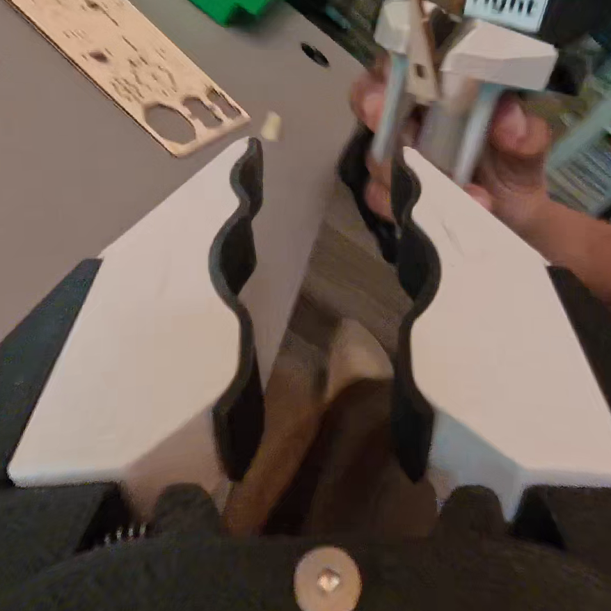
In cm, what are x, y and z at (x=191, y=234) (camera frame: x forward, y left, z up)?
(10.0, 2.0, 1.4)

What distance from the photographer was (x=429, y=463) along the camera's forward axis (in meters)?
0.079

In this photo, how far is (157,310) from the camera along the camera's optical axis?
8.7 centimetres

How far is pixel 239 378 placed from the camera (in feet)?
0.254

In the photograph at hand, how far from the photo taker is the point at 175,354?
0.080 metres

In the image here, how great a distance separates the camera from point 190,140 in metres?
0.318

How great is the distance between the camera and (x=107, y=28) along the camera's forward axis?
32.3 cm

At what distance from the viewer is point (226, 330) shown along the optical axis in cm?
8.4

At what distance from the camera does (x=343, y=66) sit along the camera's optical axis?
539 millimetres

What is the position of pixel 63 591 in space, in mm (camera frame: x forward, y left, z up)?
(57, 21, -24)

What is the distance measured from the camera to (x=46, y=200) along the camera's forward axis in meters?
0.238
